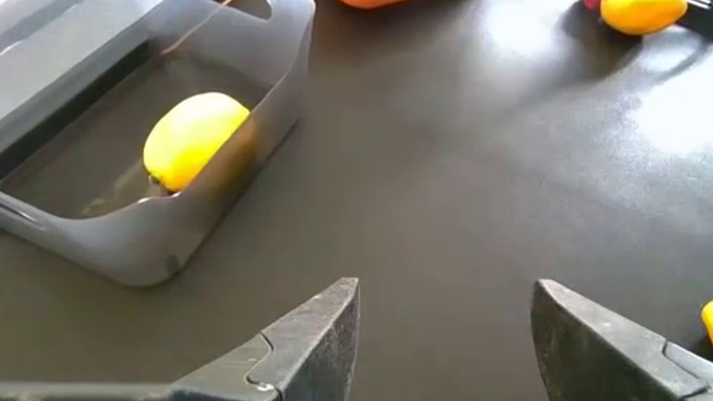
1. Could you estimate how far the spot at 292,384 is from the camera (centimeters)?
6.3 cm
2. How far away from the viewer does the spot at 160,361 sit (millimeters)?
240 mm
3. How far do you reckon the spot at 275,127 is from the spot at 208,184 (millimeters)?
74 mm
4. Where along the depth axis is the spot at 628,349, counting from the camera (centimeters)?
6.7 cm
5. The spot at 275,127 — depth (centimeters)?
30.6 cm
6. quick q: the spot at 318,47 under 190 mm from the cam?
No
